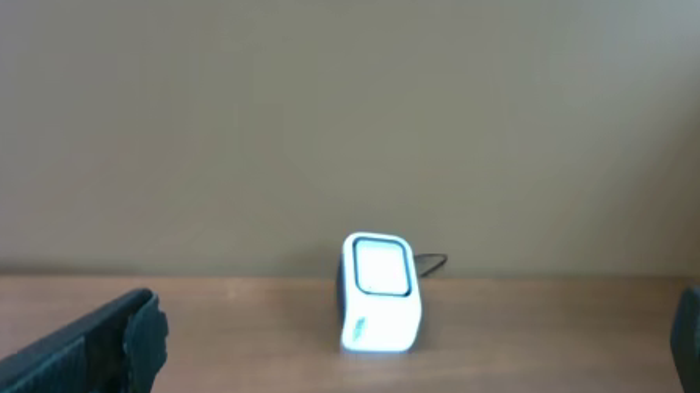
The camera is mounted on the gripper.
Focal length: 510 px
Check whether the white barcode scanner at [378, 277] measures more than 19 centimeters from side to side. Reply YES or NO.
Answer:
NO.
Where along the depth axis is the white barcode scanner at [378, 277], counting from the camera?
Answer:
~0.599 meters.
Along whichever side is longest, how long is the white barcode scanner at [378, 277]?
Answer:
~0.138 meters.
